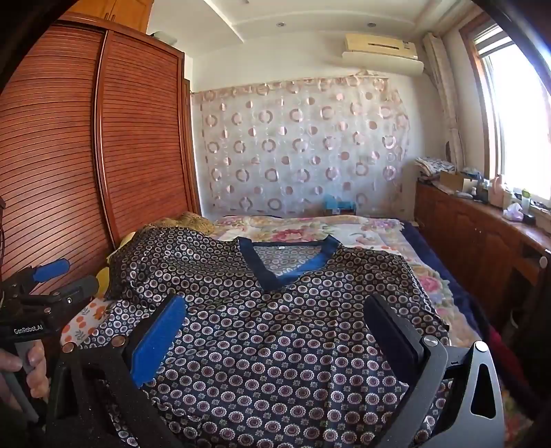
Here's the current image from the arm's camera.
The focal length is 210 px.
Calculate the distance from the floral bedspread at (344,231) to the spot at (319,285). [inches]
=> 38.6 in
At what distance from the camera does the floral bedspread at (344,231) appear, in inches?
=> 49.9 in
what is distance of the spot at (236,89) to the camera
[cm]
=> 183.3 cm
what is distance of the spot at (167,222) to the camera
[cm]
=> 56.8 cm
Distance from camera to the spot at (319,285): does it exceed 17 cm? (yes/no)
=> Yes
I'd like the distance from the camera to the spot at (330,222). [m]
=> 1.426 m
